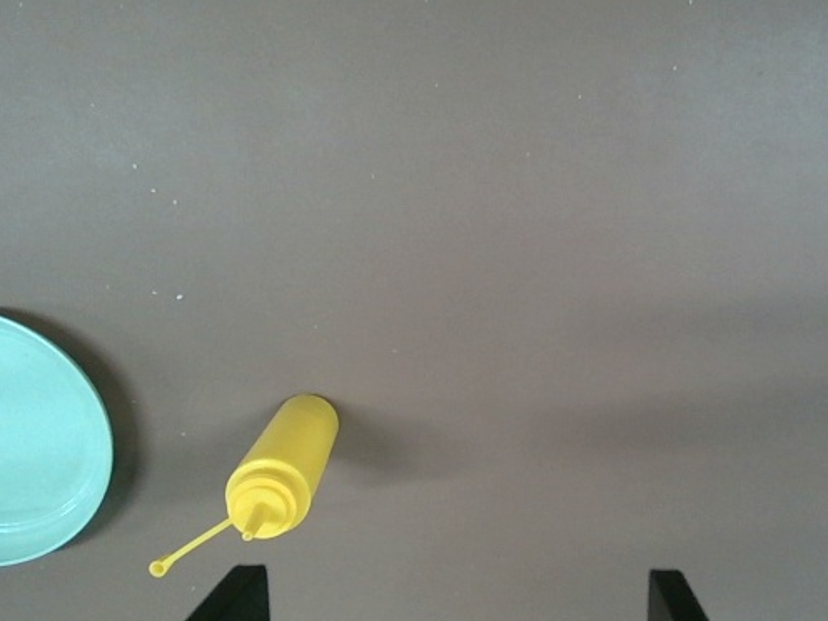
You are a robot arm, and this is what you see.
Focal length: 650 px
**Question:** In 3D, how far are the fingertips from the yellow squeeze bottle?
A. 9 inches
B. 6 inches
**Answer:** A

